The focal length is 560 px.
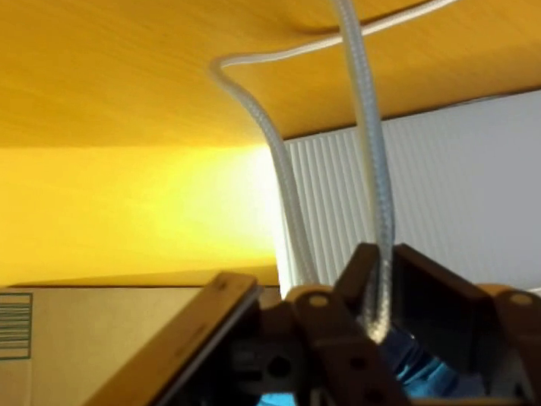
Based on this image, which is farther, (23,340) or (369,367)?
(23,340)

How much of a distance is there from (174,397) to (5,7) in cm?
27.0

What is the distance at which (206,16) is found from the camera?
32.1 centimetres

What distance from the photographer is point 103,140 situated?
414 mm

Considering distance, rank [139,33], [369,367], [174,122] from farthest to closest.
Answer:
[174,122] > [139,33] > [369,367]

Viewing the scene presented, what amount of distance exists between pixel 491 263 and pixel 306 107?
0.17 metres

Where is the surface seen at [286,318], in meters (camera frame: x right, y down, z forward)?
(0.004, 0.027, 0.128)

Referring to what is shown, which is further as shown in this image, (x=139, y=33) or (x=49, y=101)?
(x=49, y=101)

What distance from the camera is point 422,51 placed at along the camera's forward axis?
1.235 feet

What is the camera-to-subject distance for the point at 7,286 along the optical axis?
24.66 inches

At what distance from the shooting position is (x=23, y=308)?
0.63 meters

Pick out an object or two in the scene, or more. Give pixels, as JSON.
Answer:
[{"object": "shoelace", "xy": [363, 86]}]

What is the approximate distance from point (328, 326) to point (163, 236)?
1.557ft

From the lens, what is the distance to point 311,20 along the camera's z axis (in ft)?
1.10

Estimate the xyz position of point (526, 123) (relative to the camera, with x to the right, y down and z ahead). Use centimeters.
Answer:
(19.7, -6.1, 42.3)

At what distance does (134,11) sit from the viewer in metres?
0.31

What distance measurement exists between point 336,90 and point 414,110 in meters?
0.08

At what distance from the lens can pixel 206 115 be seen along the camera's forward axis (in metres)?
0.40
